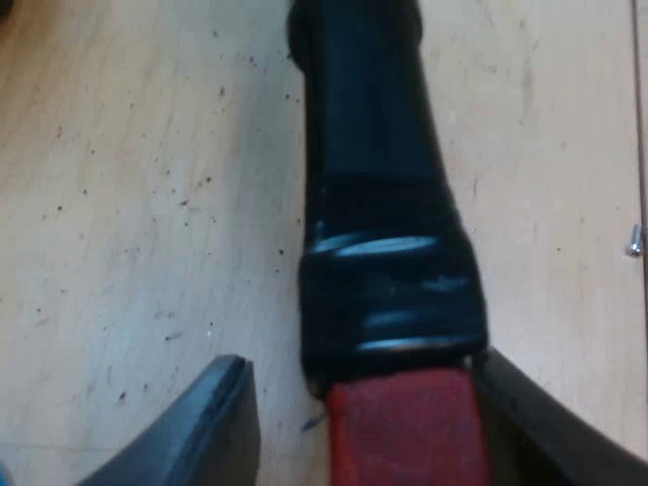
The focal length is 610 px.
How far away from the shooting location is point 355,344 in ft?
0.325

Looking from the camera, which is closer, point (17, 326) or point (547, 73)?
point (17, 326)

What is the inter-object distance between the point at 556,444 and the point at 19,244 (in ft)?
0.743

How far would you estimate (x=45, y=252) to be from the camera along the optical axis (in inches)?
9.58

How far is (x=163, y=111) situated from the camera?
0.855 feet

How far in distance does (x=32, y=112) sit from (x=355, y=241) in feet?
0.697

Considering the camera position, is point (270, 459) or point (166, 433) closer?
point (166, 433)

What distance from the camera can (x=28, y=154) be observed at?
25.6cm

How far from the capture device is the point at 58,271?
0.241m

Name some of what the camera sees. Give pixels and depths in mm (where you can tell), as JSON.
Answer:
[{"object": "light wooden table", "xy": [132, 203], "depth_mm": 249}, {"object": "small screw", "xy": [635, 241]}]

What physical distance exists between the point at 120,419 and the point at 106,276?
0.055 m

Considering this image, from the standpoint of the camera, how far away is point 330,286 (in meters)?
0.103

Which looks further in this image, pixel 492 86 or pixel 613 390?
pixel 492 86

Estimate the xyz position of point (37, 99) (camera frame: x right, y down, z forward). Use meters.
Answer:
(-0.125, -0.068, 0.264)

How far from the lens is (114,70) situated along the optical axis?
26.7 cm

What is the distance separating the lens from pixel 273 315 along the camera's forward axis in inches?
9.17

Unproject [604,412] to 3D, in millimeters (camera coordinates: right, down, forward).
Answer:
(97, 55, 219)

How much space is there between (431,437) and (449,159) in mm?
175
